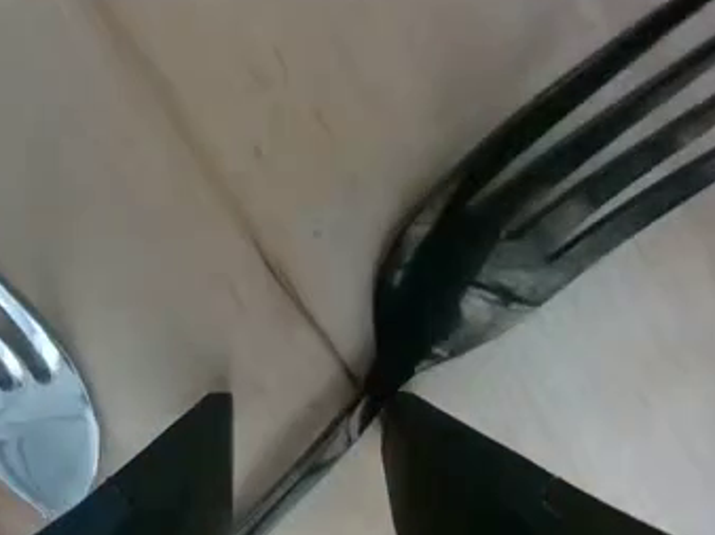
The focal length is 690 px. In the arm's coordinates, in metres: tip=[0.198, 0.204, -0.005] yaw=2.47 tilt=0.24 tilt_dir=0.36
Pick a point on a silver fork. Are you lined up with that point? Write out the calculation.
Silver fork: at (37, 434)
Spot straight below the gripper: (327, 431)
Gap right in the image ≈ -0.045 m
Gap up in the image ≈ -0.001 m
Image right, in the arm's axes = (cos(yaw), sin(yaw)) = (cos(2.47), sin(2.47)) = (-0.783, 0.622)
Image up, in the arm's axes = (-sin(yaw), cos(yaw)) = (-0.622, -0.783)
Move = gap right · image right + gap up · image up = -0.045 · (-0.783, 0.622) + (-0.001) · (-0.622, -0.783) = (0.036, -0.027) m
Target = tip + move = (0.198, 0.204) + (0.036, -0.027) = (0.234, 0.177) m
Length of the move = √(0.036² + (-0.027)²) = 0.045 m
Lined up (within 0.02 m)? 0.045 ≥ 0.02, so no
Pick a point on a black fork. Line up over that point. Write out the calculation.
Black fork: at (489, 286)
Spot straight below the gripper: (327, 431)
Gap right in the image ≈ 0.021 m
Gap up in the image ≈ 0.027 m
Image right, in the arm's axes = (cos(yaw), sin(yaw)) = (cos(2.47), sin(2.47)) = (-0.783, 0.622)
Image up, in the arm's axes = (-sin(yaw), cos(yaw)) = (-0.622, -0.783)
Move = gap right · image right + gap up · image up = 0.021 · (-0.783, 0.622) + 0.027 · (-0.622, -0.783) = (-0.033, -0.008) m
Target = tip + move = (0.198, 0.204) + (-0.033, -0.008) = (0.165, 0.196) m
Length of the move = √((-0.033)² + (-0.008)²) = 0.034 m
Lined up already (within 0.02 m)? 0.034 ≥ 0.02, so no
